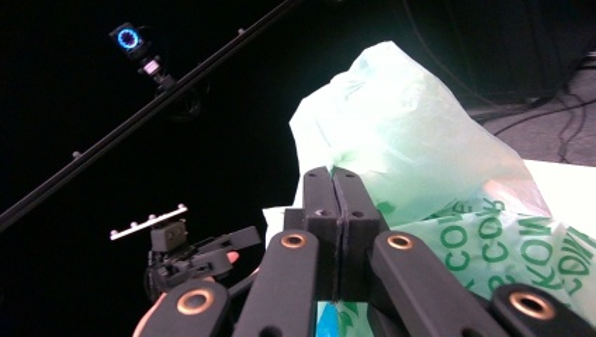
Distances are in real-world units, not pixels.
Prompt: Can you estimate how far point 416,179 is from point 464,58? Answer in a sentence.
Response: I get 1.474 metres.

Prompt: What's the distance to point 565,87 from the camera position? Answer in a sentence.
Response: I'd say 1.365 metres.

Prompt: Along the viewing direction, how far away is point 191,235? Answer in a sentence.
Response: It's roughly 1.157 metres from the lens.

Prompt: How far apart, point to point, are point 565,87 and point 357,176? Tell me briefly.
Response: Around 1.765 metres, point to point.

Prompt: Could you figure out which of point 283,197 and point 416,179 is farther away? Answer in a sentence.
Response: It would be point 283,197.

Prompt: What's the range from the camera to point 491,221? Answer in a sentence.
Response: Its depth is about 0.105 metres.

